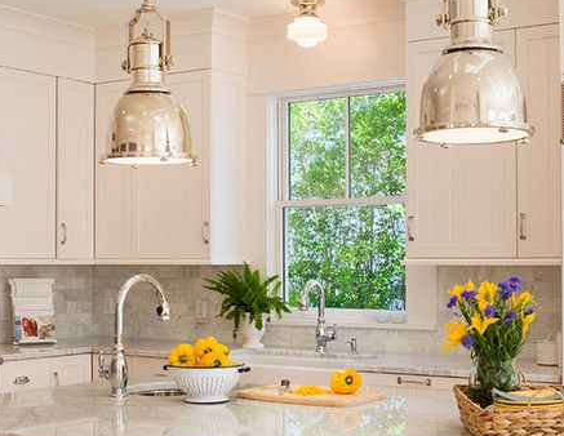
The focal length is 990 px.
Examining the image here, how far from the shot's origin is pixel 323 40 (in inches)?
218

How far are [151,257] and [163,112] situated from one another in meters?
2.73

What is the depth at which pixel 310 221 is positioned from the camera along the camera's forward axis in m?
5.87

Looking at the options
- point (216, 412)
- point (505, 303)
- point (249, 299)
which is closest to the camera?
point (505, 303)

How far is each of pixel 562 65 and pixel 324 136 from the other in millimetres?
1850

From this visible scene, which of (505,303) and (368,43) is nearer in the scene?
(505,303)

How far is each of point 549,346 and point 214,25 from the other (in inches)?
103

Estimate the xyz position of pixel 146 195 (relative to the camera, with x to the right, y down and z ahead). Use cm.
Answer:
(-80, -13, 595)

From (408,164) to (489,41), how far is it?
8.41 feet

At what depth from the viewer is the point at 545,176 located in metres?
4.63

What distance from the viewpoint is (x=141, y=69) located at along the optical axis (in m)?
3.32

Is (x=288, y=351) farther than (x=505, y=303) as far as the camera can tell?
Yes

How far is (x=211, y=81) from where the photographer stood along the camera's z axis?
18.8 feet

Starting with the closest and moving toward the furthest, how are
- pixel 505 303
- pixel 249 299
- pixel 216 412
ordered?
pixel 505 303, pixel 216 412, pixel 249 299

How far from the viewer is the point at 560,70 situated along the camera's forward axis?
14.1ft

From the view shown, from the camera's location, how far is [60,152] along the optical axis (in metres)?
6.01

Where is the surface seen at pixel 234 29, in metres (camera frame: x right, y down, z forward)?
(-0.27, -1.08, 5.88)

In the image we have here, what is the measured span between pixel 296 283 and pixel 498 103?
3.62 meters

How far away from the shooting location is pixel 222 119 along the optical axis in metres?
5.80

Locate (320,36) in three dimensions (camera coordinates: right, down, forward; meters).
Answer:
(0.20, -0.93, 5.27)

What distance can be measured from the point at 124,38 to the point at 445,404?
3.56 metres

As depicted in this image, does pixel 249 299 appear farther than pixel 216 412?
Yes

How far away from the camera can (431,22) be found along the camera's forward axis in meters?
4.99
